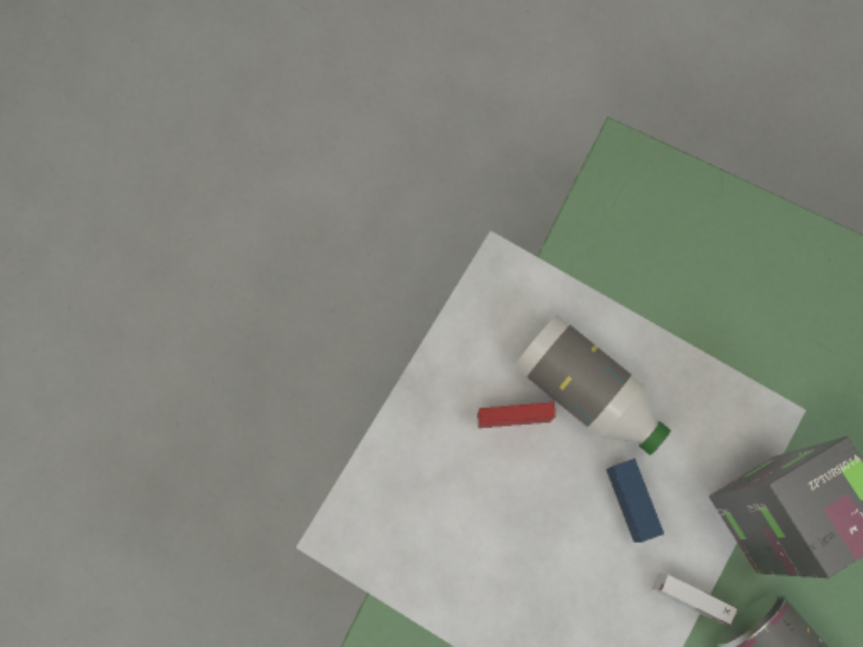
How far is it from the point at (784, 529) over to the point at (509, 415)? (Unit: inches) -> 9.8
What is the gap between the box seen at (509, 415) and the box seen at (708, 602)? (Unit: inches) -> 6.5
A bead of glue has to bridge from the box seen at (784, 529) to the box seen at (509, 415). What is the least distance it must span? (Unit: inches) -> 6.3
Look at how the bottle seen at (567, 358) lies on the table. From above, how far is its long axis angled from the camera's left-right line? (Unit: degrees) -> 40
